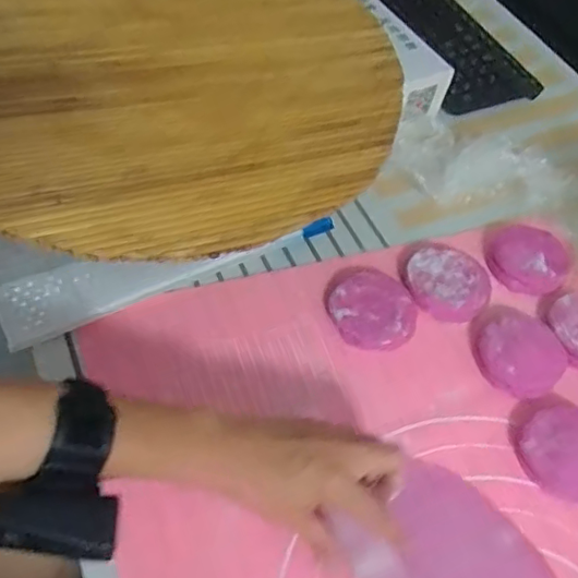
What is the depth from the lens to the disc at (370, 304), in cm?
57.1
